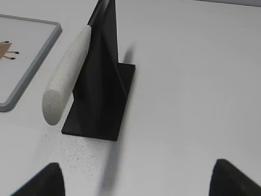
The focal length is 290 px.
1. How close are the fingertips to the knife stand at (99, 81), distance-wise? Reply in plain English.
The knife stand at (99, 81) is 268 mm away.
